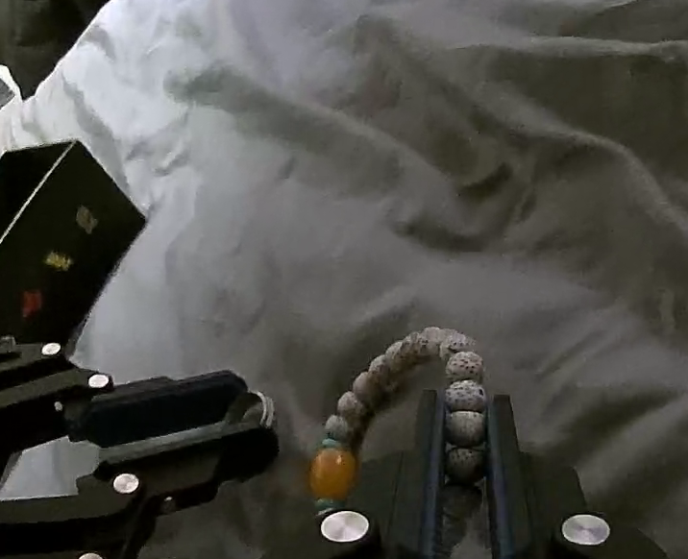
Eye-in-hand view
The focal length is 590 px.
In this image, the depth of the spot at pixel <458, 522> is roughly 119 millimeters.
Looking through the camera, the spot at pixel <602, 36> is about 196 millimeters away.
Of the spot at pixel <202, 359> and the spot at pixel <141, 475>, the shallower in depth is the spot at pixel <141, 475>.
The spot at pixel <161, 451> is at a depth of 160 millimeters.
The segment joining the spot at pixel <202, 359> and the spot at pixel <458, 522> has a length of 133 millimeters.
